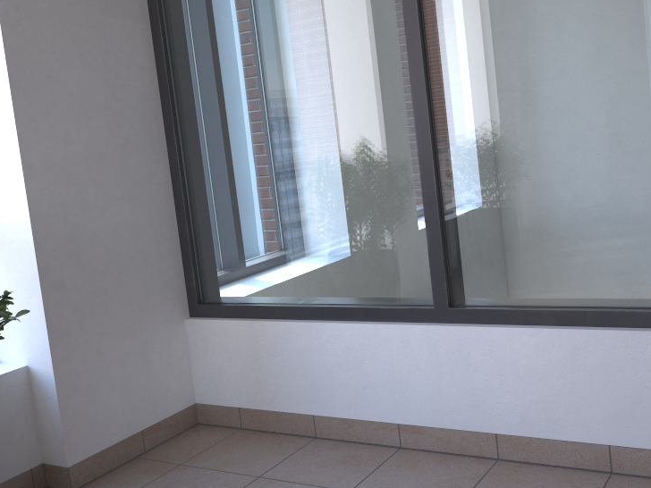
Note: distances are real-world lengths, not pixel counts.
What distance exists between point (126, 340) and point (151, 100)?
106 cm

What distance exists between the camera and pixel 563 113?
267 centimetres

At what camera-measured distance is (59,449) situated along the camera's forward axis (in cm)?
309

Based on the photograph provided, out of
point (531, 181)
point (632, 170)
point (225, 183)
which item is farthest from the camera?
point (225, 183)

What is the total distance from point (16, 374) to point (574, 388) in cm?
207

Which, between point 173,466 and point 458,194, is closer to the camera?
point 458,194

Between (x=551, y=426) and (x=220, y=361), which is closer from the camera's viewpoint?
(x=551, y=426)

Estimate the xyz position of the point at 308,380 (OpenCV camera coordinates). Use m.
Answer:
(-0.07, 0.57, 3.34)

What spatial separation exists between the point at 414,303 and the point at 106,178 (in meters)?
1.37

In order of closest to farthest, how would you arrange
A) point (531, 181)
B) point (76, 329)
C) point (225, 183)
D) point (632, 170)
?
1. point (632, 170)
2. point (531, 181)
3. point (76, 329)
4. point (225, 183)

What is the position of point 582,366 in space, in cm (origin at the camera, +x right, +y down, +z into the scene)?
(87, 42, 272)

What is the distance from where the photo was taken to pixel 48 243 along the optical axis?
303cm

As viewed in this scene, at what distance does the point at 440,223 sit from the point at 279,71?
36.5 inches

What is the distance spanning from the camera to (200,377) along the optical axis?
3663 millimetres

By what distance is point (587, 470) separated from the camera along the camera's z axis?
2770 mm

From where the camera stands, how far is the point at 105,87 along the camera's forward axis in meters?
3.29

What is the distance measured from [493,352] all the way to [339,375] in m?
0.68

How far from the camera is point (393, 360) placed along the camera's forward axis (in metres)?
3.11

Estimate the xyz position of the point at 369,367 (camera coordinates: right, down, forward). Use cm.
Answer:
(18, 49, 317)

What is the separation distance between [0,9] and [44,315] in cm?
115

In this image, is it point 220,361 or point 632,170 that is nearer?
point 632,170

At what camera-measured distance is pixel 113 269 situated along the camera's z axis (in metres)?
3.30

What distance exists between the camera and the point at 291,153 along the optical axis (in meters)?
3.27
